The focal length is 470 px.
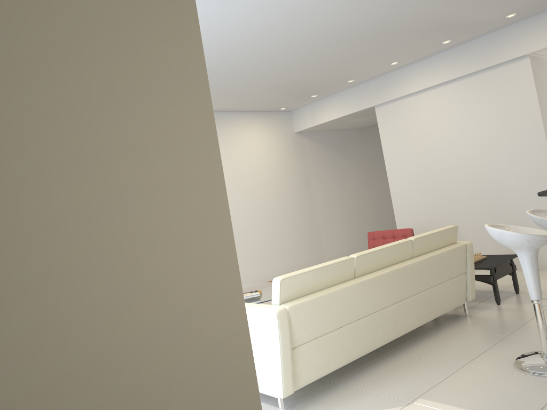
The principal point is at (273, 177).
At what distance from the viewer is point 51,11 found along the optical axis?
919 millimetres

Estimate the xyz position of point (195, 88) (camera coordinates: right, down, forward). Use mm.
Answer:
(-182, -207, 1101)

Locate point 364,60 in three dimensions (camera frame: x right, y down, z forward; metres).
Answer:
(1.26, -1.63, 6.58)

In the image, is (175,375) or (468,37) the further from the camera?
(468,37)

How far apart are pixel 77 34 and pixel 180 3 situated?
27cm

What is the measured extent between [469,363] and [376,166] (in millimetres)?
7494

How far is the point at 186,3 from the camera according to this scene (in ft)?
3.68

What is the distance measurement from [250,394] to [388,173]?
707 cm

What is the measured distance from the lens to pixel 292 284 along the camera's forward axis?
3.26 metres

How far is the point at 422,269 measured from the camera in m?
4.14

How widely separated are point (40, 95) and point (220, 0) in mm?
3393

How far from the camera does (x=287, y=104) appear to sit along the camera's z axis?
8661mm

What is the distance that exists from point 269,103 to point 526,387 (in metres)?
6.19

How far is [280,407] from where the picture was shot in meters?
3.15

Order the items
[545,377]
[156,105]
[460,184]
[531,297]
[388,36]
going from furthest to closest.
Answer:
[460,184] > [388,36] > [531,297] > [545,377] > [156,105]

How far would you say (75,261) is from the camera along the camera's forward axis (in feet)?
2.88

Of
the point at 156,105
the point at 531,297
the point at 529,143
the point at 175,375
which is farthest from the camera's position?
the point at 529,143

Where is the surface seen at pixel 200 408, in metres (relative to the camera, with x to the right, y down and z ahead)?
(-0.15, 0.48, 0.99)

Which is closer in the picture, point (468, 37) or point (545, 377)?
point (545, 377)

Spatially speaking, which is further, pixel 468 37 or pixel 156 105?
pixel 468 37

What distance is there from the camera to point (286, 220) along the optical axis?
29.1 ft

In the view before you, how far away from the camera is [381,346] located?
3852 mm

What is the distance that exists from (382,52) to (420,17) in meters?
1.10
